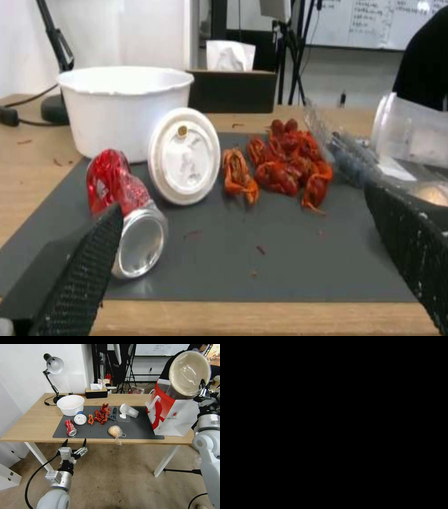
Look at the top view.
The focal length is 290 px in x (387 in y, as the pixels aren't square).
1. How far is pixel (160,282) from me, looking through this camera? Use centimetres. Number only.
26
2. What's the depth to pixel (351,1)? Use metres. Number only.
2.45
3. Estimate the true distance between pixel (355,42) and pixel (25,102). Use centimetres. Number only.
257
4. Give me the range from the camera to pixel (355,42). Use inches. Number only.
101
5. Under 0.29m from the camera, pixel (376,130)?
No
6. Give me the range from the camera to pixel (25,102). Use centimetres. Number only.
70
